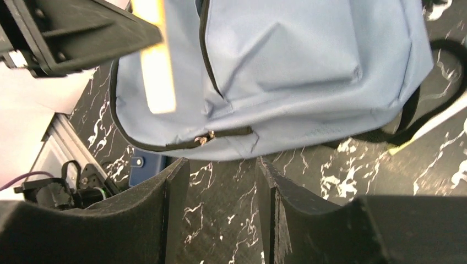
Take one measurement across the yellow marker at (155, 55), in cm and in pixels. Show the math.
Real span ≈ 2.2 cm
Endpoints: (141, 57), (169, 54)
Span in the image = √((169 − 141)² + (57 − 54)²) = 28 px
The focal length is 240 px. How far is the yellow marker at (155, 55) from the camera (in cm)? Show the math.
Depth = focal length × real span / span in the image = 240 × 2.2 / 28 = 18.9 cm
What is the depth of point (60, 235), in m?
0.042
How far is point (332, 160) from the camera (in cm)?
31.6
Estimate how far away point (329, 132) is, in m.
0.281
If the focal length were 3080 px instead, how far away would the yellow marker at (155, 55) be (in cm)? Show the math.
Depth = focal length × real span / span in the image = 3080 × 2.2 / 28 = 242.0 cm
